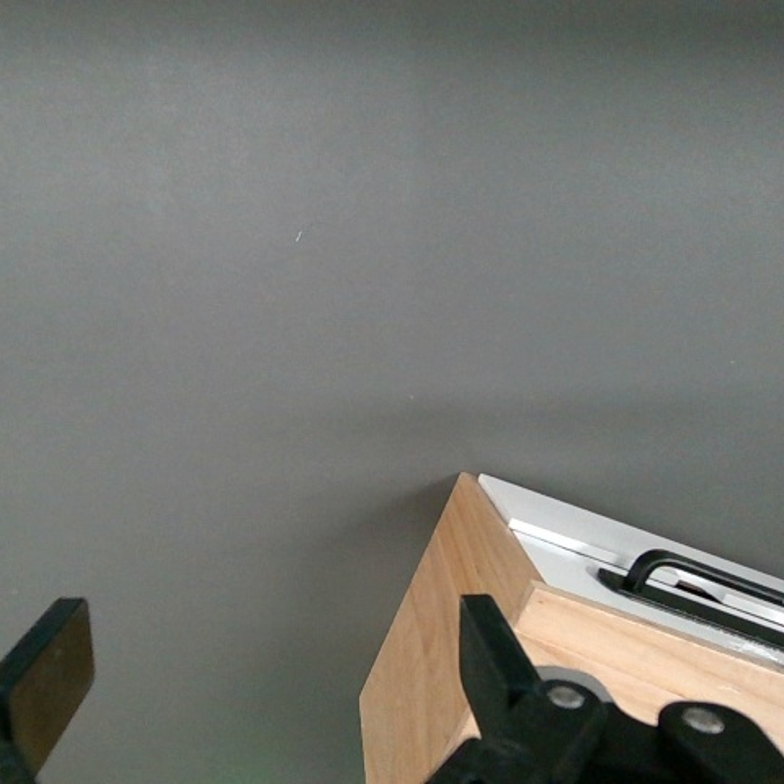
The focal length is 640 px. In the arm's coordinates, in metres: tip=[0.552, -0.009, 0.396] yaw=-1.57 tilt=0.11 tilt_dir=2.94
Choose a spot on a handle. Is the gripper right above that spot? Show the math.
Handle: pixel (757, 590)
Going straight down, the gripper lands at: (315, 382)
Offset right in the picture ≈ 0.304 m
Offset up in the picture ≈ -0.123 m
Picture right, in the arm's axes = (cos(yaw), sin(yaw)) = (cos(-1.57), sin(-1.57)) = (0.001, -1.000)
Picture up, in the arm's axes = (-sin(yaw), cos(yaw)) = (1.000, 0.001)
Move = offset right * picture right + offset up * picture up = 0.304 * (0.001, -1.000) + (-0.123) * (1.000, 0.001) = (-0.123, -0.304) m
Goal = tip + move = (0.552, -0.009) + (-0.123, -0.304) = (0.429, -0.313) m
Length of the move = sqrt((-0.123)^2 + (-0.304)^2) = 0.328 m
Lined up (within 0.02 m)? 0.328 >= 0.02, so no
